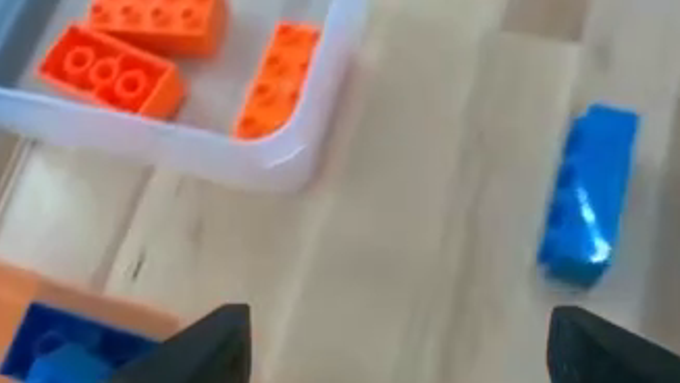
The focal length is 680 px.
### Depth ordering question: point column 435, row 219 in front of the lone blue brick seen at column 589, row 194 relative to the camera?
no

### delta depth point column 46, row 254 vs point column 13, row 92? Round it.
approx. 4 centimeters

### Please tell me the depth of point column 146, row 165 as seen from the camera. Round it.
approx. 32 centimeters

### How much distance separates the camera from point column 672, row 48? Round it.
approx. 30 centimeters

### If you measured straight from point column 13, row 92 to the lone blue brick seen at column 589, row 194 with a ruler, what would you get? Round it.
approx. 23 centimeters

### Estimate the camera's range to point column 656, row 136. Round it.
approx. 29 centimeters

